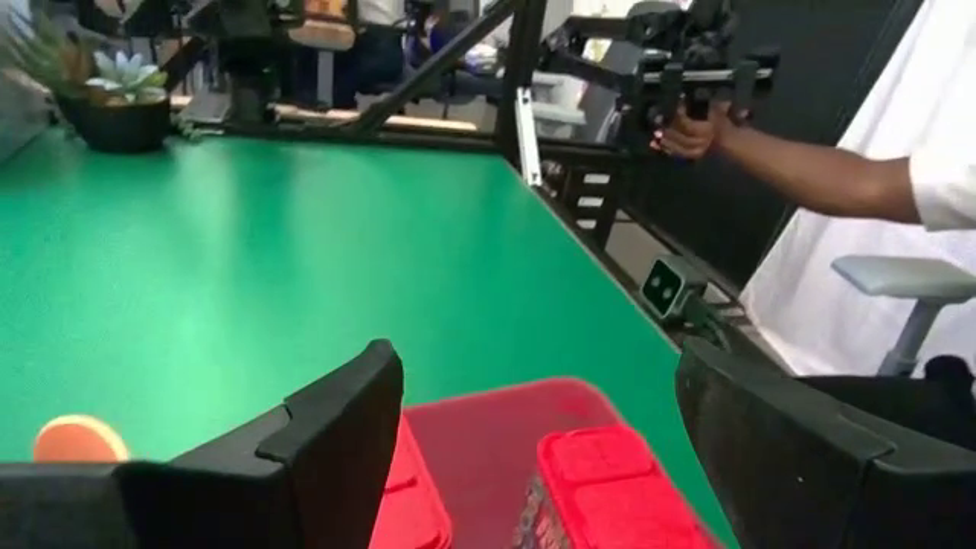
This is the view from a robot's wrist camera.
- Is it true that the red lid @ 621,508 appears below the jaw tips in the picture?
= yes
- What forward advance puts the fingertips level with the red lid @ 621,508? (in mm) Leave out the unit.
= 39
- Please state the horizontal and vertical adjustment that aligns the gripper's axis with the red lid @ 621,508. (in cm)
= 3.5 right and 7.9 down
